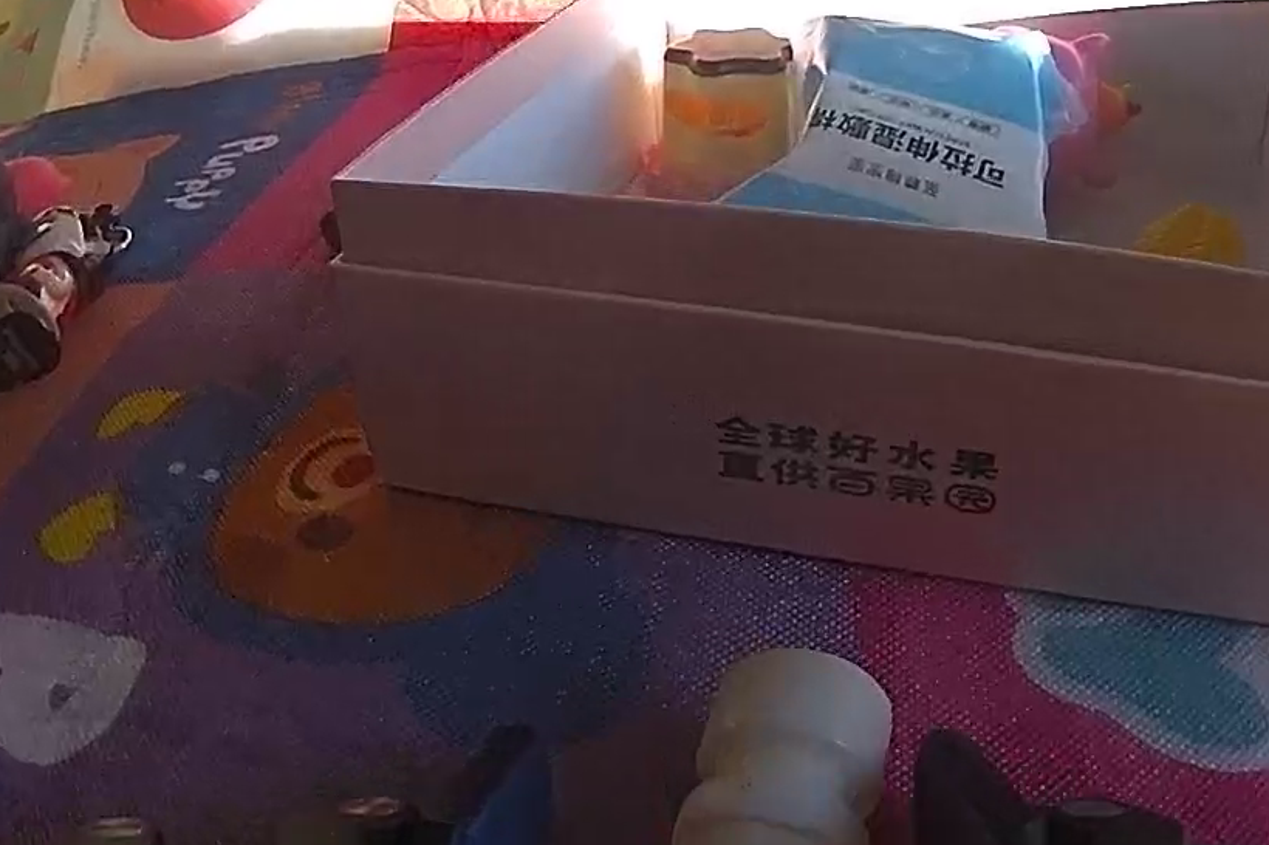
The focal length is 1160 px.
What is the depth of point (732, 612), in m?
0.20
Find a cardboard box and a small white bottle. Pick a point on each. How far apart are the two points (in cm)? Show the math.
Cardboard box: at (1067, 417), depth ≈ 17.6 cm
Small white bottle: at (783, 800), depth ≈ 14.2 cm
Offset across the image ≈ 6.8 cm
Depth offset = 17.6 - 14.2 = 3.4 cm
Distance = √(offset across the image² + depth offset²) = √(6.8² + 3.4²) = 7.6 cm
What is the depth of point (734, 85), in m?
0.31
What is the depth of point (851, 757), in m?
0.15
